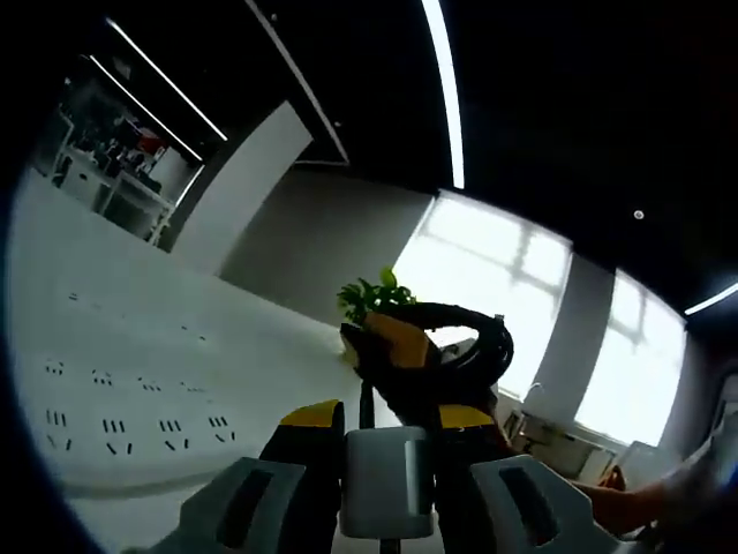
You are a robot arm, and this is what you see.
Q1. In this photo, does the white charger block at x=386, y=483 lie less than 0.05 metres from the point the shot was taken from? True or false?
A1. false

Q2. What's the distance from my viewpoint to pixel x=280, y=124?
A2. roughly 2.07 metres

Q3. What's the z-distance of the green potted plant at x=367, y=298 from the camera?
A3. roughly 0.89 metres

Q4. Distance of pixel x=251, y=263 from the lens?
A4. roughly 2.99 metres

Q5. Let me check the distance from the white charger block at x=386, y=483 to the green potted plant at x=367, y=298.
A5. roughly 0.83 metres

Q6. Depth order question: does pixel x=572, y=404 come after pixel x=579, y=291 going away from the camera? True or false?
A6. false

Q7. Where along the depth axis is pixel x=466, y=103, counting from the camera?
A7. roughly 1.48 metres

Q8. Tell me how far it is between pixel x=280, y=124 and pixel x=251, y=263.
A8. roughly 1.86 metres

